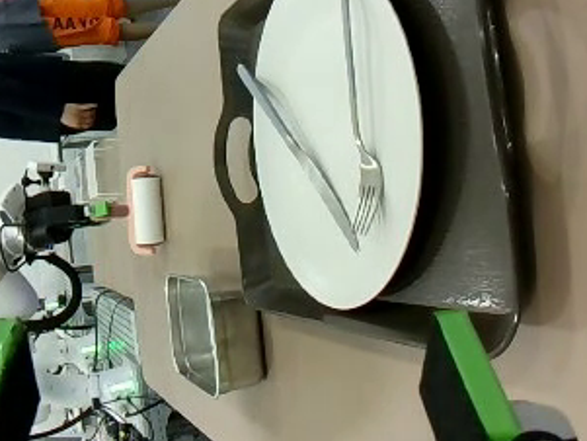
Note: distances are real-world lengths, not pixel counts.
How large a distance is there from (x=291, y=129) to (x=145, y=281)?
71.5 centimetres

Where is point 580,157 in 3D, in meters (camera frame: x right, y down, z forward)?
(0.141, -0.028, 0.327)

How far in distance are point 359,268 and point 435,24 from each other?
0.588ft

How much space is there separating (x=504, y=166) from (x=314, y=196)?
225 mm

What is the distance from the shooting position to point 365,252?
49.3cm

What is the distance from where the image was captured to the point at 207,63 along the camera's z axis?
31.72 inches

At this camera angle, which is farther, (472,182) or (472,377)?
(472,182)

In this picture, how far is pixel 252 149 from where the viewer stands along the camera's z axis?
706 mm

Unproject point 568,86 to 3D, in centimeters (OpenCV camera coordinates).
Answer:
(13.6, -6.3, 32.6)

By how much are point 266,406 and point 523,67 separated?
1.647ft

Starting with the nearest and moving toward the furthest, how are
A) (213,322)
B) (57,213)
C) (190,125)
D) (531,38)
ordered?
(531,38)
(213,322)
(190,125)
(57,213)

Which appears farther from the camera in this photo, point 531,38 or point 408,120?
point 408,120

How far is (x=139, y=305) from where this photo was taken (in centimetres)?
128.9

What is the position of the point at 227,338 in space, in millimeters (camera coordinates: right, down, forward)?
(-65, 118, 697)

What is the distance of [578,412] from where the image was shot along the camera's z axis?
0.34 m

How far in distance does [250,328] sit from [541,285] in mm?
400

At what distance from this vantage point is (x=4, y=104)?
2324 mm

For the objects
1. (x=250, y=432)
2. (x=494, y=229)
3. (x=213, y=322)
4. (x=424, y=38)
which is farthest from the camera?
(x=250, y=432)

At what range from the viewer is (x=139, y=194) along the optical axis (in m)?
1.05

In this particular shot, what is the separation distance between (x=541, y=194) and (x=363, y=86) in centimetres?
15.9

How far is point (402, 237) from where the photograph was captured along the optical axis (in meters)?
0.43

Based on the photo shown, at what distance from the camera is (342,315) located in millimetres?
542

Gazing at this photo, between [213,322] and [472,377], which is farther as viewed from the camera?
[213,322]
